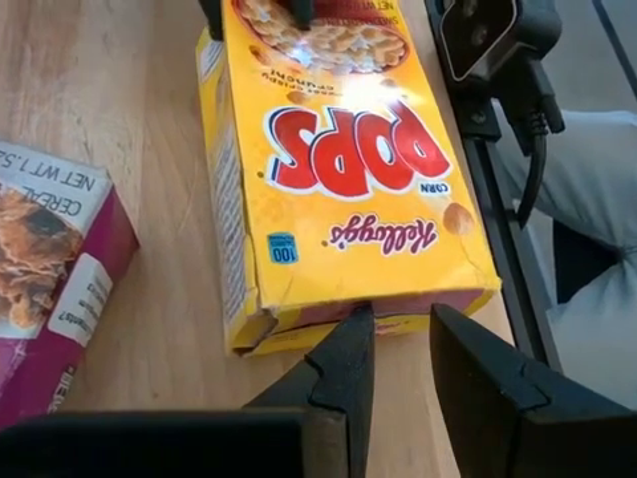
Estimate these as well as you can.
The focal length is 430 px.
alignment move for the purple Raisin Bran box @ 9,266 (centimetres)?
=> Left by 8.1 cm and up by 2.1 cm.
